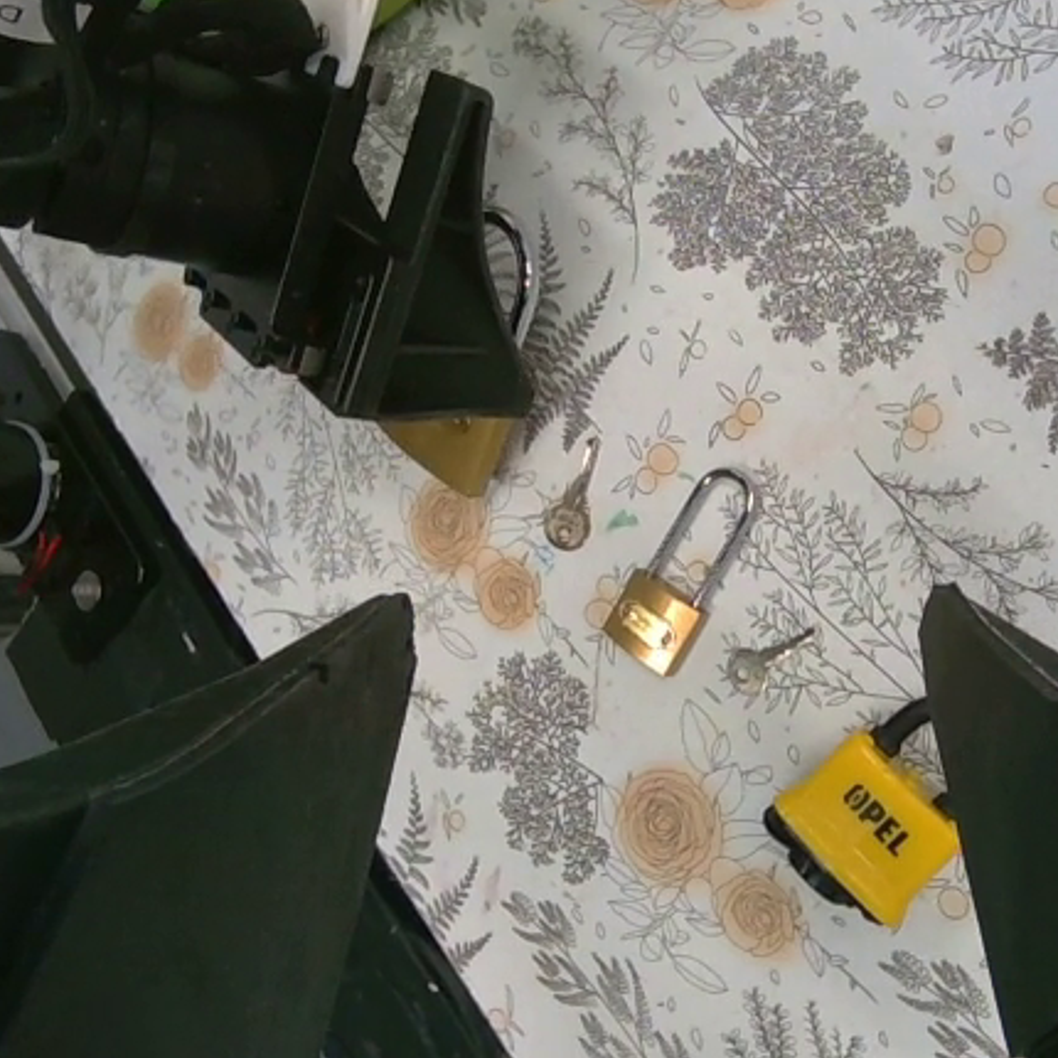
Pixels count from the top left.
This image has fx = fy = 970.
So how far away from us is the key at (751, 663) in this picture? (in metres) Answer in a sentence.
The key at (751, 663) sits 0.326 m from the camera.
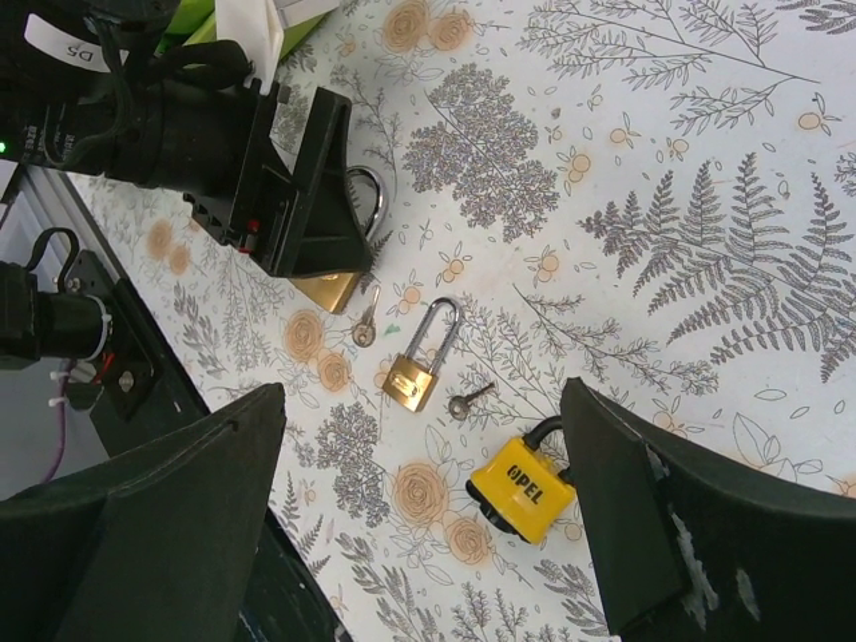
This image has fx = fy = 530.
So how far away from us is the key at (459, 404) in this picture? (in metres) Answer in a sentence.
The key at (459, 404) sits 0.324 m from the camera.
